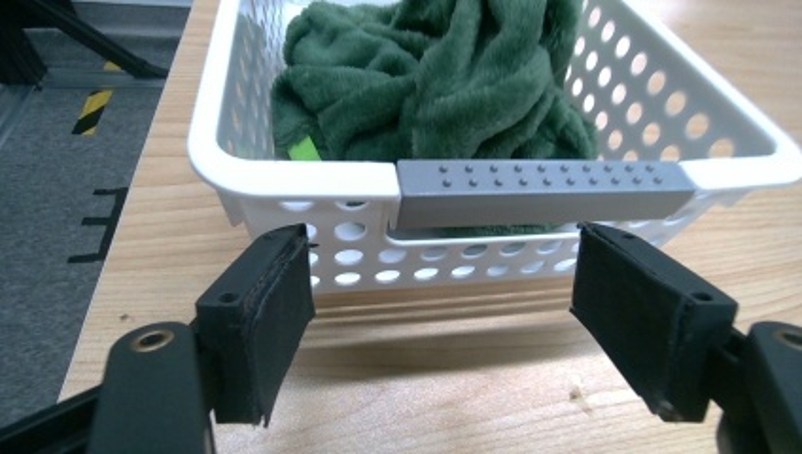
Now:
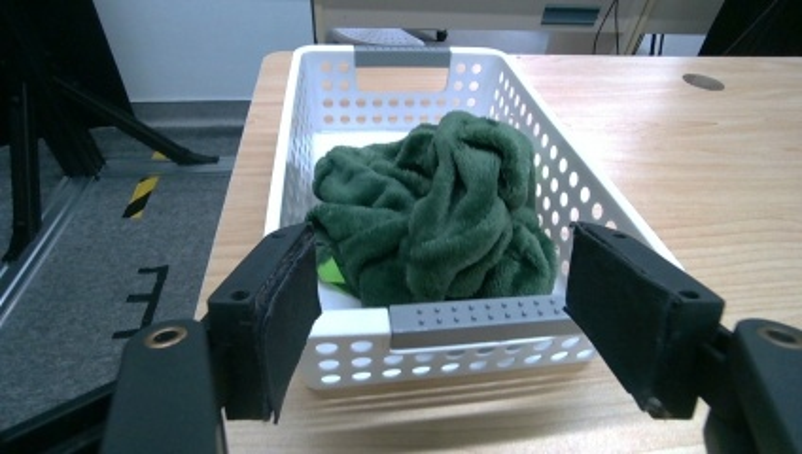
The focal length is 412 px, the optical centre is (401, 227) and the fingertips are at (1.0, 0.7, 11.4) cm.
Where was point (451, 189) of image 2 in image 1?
[476, 31]
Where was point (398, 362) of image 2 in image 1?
[398, 259]
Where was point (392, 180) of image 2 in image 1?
[388, 42]
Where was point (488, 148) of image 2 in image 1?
out of view
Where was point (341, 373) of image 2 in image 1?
[322, 273]
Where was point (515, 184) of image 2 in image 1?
[565, 26]
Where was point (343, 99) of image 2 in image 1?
out of view
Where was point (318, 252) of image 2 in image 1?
[291, 131]
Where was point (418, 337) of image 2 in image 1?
[441, 205]
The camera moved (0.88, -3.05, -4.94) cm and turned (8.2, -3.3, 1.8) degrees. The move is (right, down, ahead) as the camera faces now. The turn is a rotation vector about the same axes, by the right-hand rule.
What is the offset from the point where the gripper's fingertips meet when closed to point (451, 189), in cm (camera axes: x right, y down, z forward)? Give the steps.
Same point in image 1: (476, 31)
Lens distortion: small
Without the rotation = (476, 31) rotated by (-8.2, 3.3, -1.8) degrees = (491, 95)
Parallax in y = 95 − 189 = -94 px
Pixels from centre = 95 − 227 = -132 px
Depth = (focal length × move down − pixels from centre × move ahead) / parallax = (412 × (-3.05) − (-132) × (-4.94)) / (-94) = (-1256.6 − 652.08) / (-94) = -1908.68 / (-94) = 20.3 cm
Right of the camera = (x − centre x) × depth / focal length = (451 − 401) × 20.3 / 412 = 2.5 cm
Down from the camera = (y − centre y) × depth / focal length = (189 − 227) × 20.3 / 412 = -1.9 cm
Offset = (right, down, depth) − fingertips = (2.5, -1.9, 20.3) − (1.0, 0.7, 11.4) = (1.5, -2.6, 8.9) cm
Would closing now pinch that exact spot? no
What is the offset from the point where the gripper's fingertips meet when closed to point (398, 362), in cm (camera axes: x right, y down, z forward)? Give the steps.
Same point in image 1: (398, 259)
Lens distortion: small
Without the rotation = (398, 259) rotated by (-8.2, 3.3, -1.8) degrees = (424, 319)
Parallax in y = 319 − 362 = -43 px
Pixels from centre = 319 − 227 = 92 px
Depth = (focal length × move down − pixels from centre × move ahead) / parallax = (412 × (-3.05) − 92 × (-4.94)) / (-43) = (-1256.6 − (-454.48)) / (-43) = -802.12 / (-43) = 18.7 cm
Right of the camera = (x − centre x) × depth / focal length = (398 − 401) × 18.7 / 412 = -0.1 cm
Down from the camera = (y − centre y) × depth / focal length = (362 − 227) × 18.7 / 412 = 6.1 cm
Offset = (right, down, depth) − fingertips = (-0.1, 6.1, 18.7) − (1.0, 0.7, 11.4) = (-1.1, 5.4, 7.3) cm
Would closing now pinch that exact spot? no
